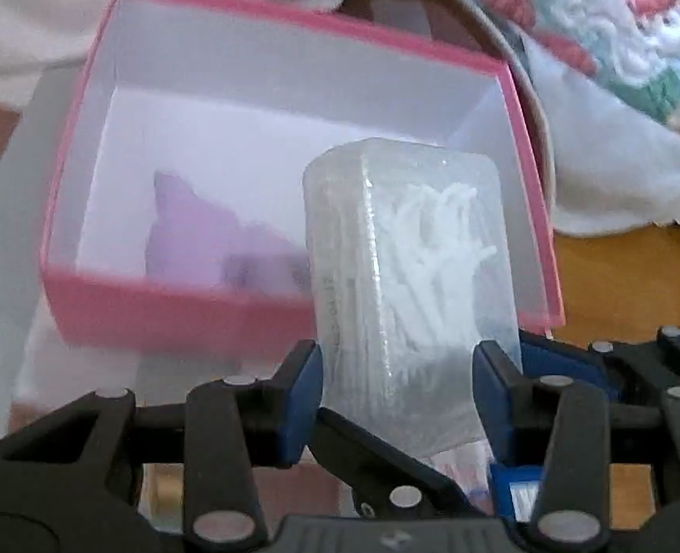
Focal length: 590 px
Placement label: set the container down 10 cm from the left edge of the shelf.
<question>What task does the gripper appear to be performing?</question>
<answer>Moving a translucent plastic container</answer>
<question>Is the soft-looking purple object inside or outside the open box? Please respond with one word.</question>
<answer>Inside</answer>
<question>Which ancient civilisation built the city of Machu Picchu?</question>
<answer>Machu Picchu was built by the Inca civilisation.</answer>
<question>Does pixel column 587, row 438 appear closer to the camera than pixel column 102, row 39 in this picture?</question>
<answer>yep</answer>
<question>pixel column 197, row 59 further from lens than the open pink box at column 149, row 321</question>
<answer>yep</answer>
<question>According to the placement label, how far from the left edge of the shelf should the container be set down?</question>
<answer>The container should be set down 10 cm from the left edge of the shelf.</answer>
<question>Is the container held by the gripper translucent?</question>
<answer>Yes, it is.</answer>
